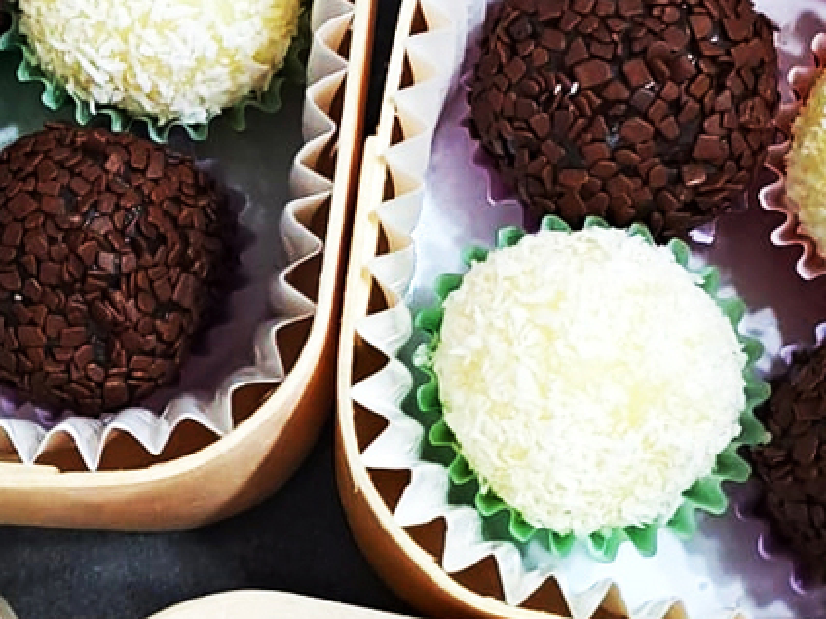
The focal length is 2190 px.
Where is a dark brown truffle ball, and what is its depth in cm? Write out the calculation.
Location: (626, 84)
Edge pixels: (482, 53), (774, 115)
Apparent size = √((774 − 482)² + (115 − 53)²) = 299 px
True size ≈ 3.0 cm
Distance = focal length × true size ÷ apparent size = 2190 × 3.0 ÷ 299 = 22.0 cm
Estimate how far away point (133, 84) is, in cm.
22.9
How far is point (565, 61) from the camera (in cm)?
21.9
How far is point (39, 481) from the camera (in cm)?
21.2
